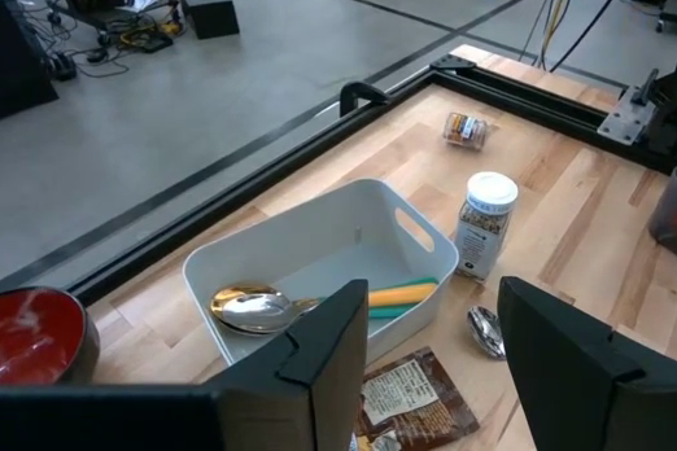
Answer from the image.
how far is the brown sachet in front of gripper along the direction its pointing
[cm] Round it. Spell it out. Sixteen centimetres.
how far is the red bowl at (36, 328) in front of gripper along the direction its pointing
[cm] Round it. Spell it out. Eighteen centimetres.
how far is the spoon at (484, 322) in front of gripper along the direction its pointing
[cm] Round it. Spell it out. Twenty-two centimetres.
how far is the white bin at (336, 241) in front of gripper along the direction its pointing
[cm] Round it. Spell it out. Thirty-one centimetres.
